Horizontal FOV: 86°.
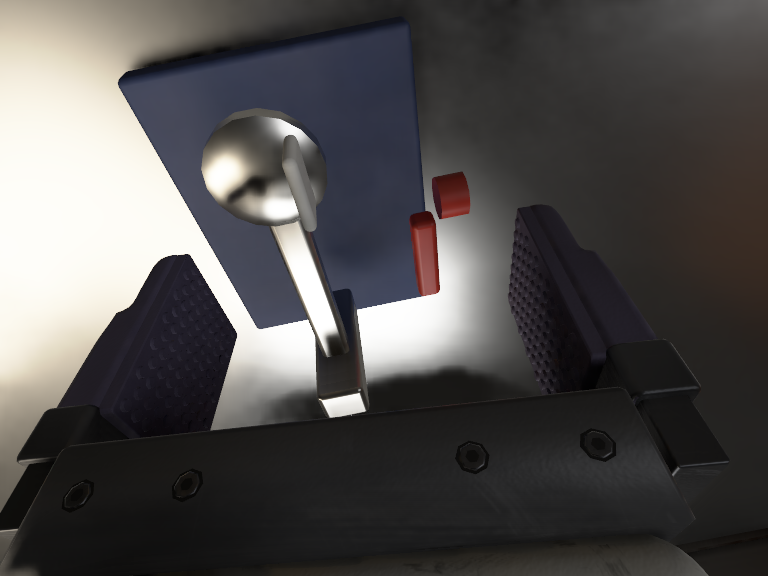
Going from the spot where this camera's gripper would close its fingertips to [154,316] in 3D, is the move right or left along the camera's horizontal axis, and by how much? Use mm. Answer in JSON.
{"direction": "left", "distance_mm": 50}

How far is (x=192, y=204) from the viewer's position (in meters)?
0.153

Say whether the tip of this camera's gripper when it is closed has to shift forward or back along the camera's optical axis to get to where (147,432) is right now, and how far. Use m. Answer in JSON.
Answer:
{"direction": "back", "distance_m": 0.037}

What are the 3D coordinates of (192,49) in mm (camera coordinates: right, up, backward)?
(-59, 74, -128)

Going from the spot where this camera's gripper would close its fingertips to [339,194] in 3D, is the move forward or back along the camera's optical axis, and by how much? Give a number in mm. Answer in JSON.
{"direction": "forward", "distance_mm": 28}

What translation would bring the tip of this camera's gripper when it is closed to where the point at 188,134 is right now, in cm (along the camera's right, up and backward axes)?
(-5.7, 4.7, -0.4)

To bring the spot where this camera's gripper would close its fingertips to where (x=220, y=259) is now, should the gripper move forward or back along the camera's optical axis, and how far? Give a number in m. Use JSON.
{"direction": "forward", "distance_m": 0.042}

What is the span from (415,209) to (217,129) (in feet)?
0.313

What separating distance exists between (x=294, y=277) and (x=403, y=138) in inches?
2.61

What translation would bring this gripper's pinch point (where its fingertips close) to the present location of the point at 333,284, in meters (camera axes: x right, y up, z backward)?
(-0.016, -0.001, -0.061)

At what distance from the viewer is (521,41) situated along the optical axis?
139 millimetres

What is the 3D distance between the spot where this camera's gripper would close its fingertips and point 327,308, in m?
0.014

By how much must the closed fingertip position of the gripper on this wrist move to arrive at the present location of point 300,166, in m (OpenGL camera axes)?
(-0.010, 0.022, 0.046)

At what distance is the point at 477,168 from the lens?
171 mm

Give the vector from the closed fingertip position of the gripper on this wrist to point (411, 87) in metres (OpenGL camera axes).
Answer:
(0.017, 0.063, -0.004)

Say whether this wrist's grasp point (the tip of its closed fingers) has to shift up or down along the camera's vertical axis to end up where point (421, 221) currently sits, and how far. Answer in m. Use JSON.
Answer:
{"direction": "up", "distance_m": 0.018}

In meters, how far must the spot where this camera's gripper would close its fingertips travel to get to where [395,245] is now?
0.053

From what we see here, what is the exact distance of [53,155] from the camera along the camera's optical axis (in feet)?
0.471

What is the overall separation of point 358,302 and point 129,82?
0.402 feet

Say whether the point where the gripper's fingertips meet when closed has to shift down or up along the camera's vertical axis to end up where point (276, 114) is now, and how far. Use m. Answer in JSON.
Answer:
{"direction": "up", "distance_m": 0.034}
